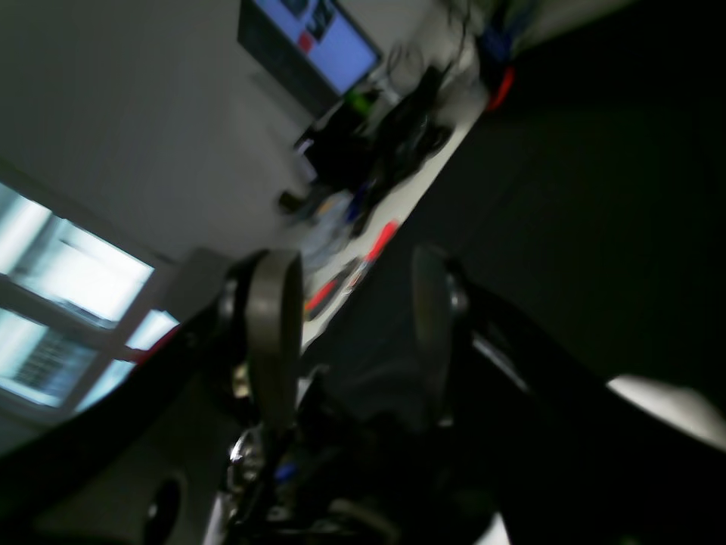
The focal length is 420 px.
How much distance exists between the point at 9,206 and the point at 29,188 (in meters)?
0.158

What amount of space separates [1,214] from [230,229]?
1192 mm

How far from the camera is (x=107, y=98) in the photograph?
1.998m

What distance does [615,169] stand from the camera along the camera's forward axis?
1.137 ft

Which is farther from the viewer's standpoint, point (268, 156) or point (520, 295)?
point (268, 156)

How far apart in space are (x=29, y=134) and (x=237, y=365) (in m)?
2.637

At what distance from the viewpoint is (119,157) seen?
83.28 inches

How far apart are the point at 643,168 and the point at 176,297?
251.6 centimetres

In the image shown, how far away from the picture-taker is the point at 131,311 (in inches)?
96.44

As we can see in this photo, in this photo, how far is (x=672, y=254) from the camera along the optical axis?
27.0 centimetres

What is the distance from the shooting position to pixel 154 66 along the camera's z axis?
1.967m

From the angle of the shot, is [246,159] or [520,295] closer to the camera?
[520,295]

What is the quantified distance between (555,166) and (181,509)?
0.432 meters

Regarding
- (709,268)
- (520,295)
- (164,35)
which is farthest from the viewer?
(164,35)

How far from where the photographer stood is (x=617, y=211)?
0.322 m

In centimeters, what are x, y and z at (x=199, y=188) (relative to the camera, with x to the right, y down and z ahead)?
(-88.6, -45.6, 222.1)

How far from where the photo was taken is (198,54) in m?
1.968

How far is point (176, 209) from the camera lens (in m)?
2.252

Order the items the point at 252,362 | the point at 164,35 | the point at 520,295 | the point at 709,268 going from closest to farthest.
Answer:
the point at 252,362 < the point at 709,268 < the point at 520,295 < the point at 164,35

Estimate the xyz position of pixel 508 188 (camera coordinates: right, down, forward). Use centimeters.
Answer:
(16.0, -9.3, 46.1)

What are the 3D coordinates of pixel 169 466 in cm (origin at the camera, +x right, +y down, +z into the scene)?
(-2.9, 2.9, 6.2)

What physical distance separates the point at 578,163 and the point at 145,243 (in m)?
2.392

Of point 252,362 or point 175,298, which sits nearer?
point 252,362
